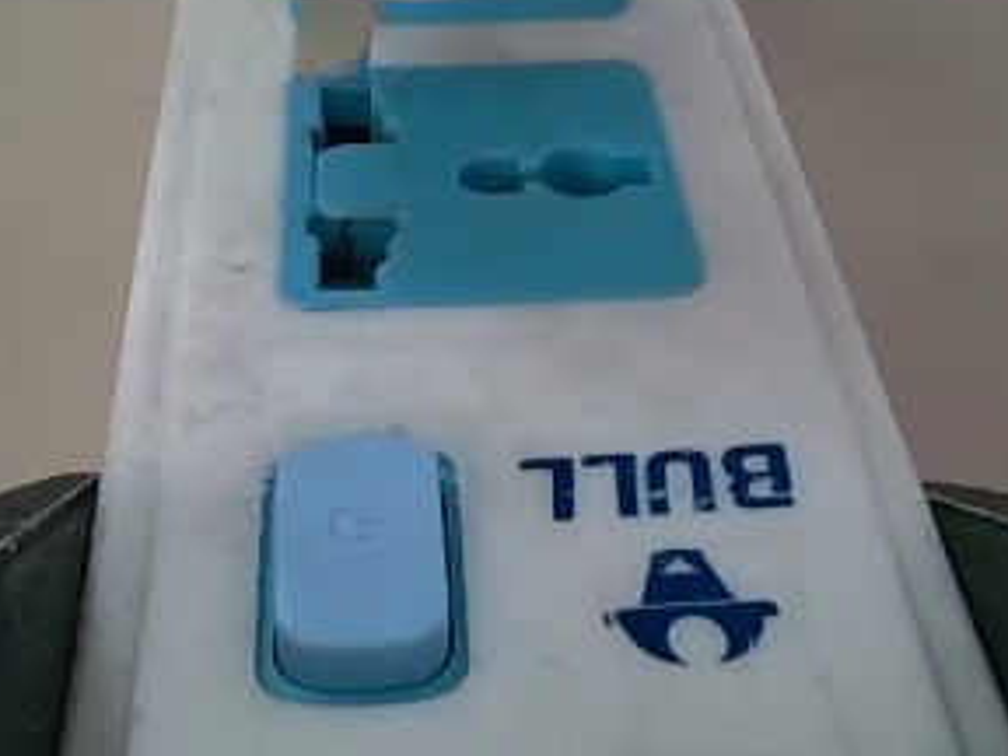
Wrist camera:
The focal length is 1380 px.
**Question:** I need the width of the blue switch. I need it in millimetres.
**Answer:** 12 mm

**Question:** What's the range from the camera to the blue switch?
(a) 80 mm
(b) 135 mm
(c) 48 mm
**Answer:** (a) 80 mm

